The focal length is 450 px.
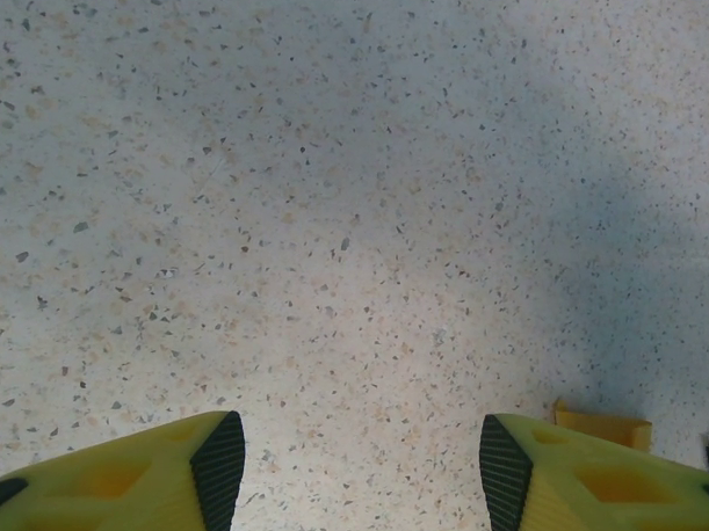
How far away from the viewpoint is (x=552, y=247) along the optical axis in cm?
24.0

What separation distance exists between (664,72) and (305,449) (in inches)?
11.88

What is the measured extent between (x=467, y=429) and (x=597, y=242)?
0.13 metres

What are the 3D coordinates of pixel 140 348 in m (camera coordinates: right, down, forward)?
(-0.074, 0.029, 0.157)

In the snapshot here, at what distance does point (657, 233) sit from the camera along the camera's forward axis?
278 millimetres

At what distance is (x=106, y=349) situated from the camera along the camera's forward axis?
0.15 meters

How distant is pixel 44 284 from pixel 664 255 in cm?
32.6

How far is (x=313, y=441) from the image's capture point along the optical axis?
7.28 inches

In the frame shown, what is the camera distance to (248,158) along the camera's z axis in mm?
171

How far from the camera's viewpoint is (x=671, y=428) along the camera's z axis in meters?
0.29

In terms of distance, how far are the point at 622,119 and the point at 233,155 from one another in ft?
0.74

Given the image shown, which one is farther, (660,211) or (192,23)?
(660,211)

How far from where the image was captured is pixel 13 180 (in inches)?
5.52

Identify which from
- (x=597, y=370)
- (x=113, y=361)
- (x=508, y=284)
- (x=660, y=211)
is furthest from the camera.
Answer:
(x=660, y=211)

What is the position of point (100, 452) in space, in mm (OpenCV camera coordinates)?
(-40, 29, 70)

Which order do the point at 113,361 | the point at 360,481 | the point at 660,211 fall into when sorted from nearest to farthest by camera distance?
1. the point at 113,361
2. the point at 360,481
3. the point at 660,211

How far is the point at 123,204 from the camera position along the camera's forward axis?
0.15 m

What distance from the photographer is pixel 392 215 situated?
0.650 ft

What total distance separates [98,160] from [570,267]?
0.749ft

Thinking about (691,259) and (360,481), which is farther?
(691,259)

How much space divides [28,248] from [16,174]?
2.3cm

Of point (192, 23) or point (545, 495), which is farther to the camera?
point (192, 23)

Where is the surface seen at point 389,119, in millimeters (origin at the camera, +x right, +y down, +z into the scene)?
(15, -63, 196)
